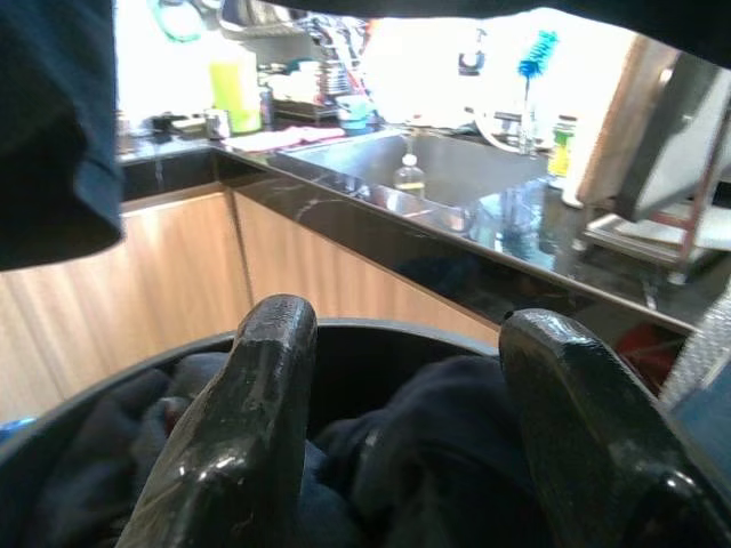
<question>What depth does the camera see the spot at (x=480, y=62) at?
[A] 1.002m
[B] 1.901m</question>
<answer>[A]</answer>
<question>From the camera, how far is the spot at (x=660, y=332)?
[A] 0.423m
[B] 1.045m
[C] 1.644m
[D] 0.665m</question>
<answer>[A]</answer>
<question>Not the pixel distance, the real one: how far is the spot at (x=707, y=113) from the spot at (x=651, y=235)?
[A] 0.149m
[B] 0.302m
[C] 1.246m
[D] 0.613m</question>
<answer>[A]</answer>
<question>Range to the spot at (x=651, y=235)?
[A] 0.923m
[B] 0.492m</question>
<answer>[B]</answer>
